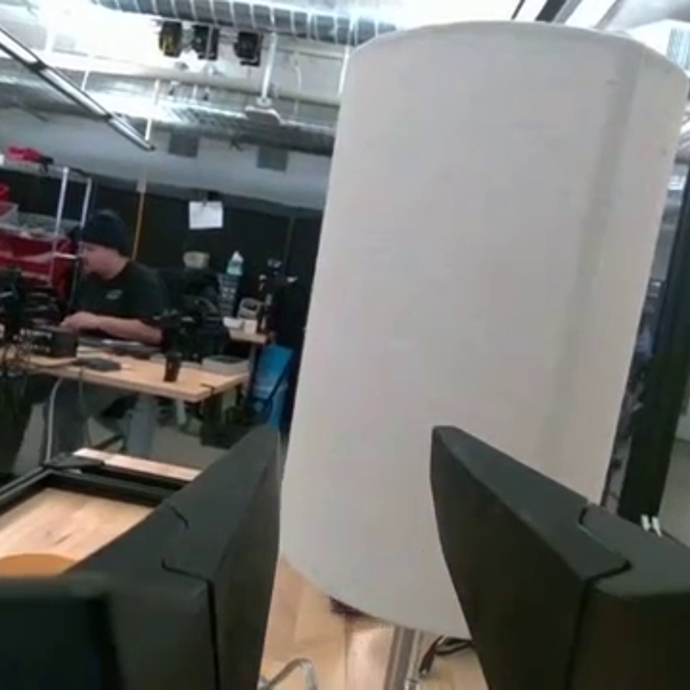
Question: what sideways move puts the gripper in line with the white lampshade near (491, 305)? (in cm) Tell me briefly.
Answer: 6.4 centimetres to the right, more or less.

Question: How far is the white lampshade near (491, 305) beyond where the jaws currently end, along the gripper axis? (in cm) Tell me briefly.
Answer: Something like 14.4 centimetres.

